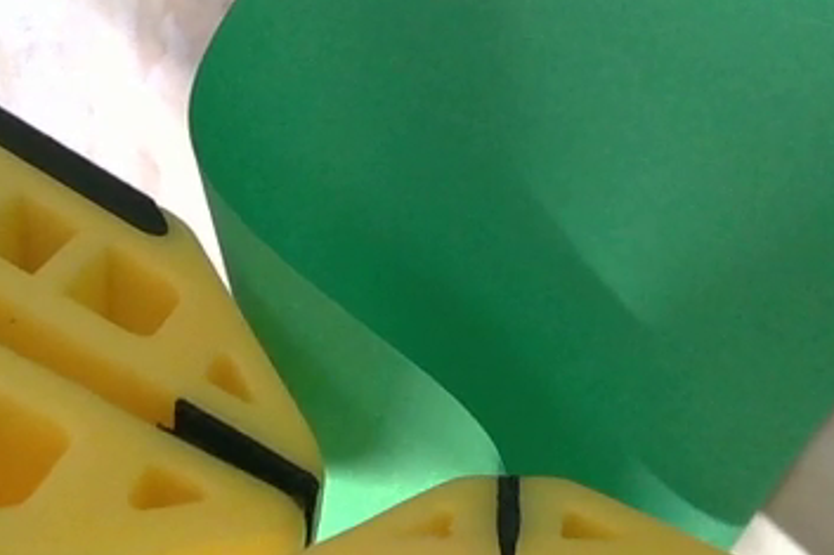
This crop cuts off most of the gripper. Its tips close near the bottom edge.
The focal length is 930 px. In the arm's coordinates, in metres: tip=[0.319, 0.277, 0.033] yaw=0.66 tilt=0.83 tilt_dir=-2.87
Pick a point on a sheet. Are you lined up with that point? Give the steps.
Sheet: pixel (743, 27)
Spot straight below the gripper: (635, 462)
Gap right in the image ≈ 0.012 m
Gap up in the image ≈ 0.049 m
Image right, in the arm's axes = (cos(yaw), sin(yaw)) = (cos(0.66), sin(0.66)) = (0.790, 0.613)
Image up, in the arm's axes = (-sin(yaw), cos(yaw)) = (-0.613, 0.790)
Move = gap right * image right + gap up * image up = 0.012 * (0.790, 0.613) + 0.049 * (-0.613, 0.790) = (-0.021, 0.046) m
Target = tip + move = (0.319, 0.277) + (-0.021, 0.046) = (0.298, 0.323) m
Length of the move = sqrt((-0.021)^2 + 0.046^2) = 0.051 m
Lined up (within 0.02 m)? 0.051 >= 0.02, so no
